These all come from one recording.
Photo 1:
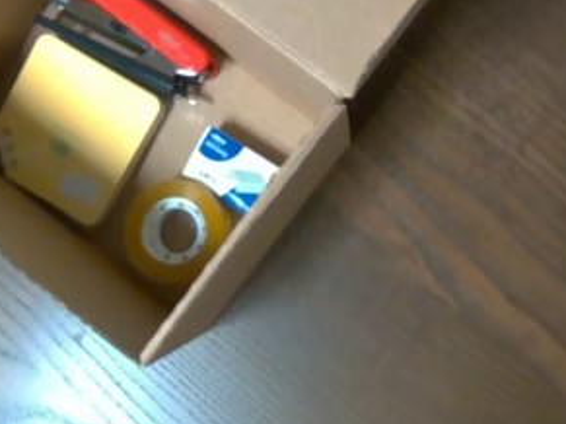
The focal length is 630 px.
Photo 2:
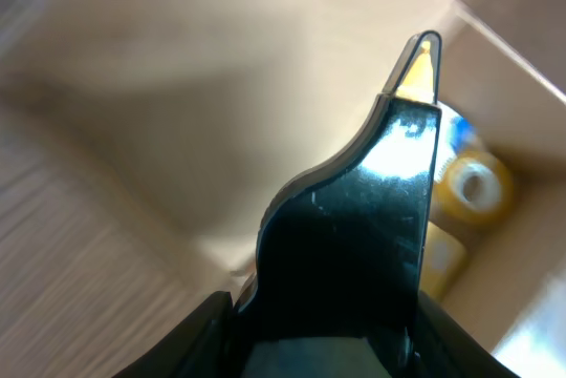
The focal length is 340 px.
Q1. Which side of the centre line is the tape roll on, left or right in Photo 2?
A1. Right.

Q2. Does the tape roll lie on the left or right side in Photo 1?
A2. Left.

